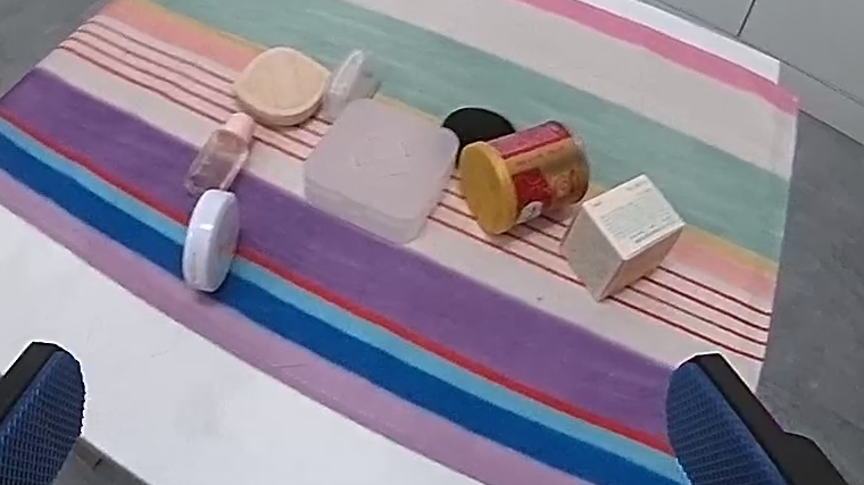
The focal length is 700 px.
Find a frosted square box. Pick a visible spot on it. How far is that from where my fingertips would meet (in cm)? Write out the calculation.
Where the fingertips would meet: pixel (375, 345), depth ≈ 12.9 cm
Frosted square box: pixel (381, 170), depth ≈ 42.8 cm
Forward = object depth - fingertip depth = 42.8 - 12.9 = 29.9 cm
Right of the fingertips ≈ 0.6 cm
Down from the fingertips ≈ -2.6 cm
Straight-line distance = √(forward² + right² + down²) = √(29.9² + 0.6² + (-2.6)²) = 30.0 cm
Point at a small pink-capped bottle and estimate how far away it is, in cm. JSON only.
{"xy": [222, 155], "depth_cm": 44.4}
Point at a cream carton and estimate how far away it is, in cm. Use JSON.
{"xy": [623, 234], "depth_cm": 37.3}
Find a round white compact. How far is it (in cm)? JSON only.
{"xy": [209, 241], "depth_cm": 36.1}
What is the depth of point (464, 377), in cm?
36.8
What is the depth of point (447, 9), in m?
0.58
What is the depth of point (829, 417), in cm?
78.9
